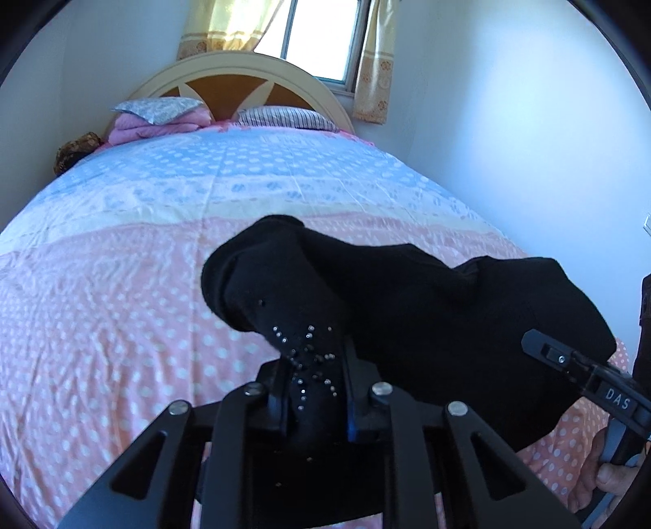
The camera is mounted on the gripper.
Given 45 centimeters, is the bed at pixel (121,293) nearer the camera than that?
yep
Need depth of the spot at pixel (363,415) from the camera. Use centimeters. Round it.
around 7 centimeters
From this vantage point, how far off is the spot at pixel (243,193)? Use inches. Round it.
around 18 inches
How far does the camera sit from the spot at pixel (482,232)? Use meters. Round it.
around 0.53 meters
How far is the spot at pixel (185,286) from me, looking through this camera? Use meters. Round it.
around 0.24 meters
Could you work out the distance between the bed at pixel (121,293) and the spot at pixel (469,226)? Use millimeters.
around 698 millimeters
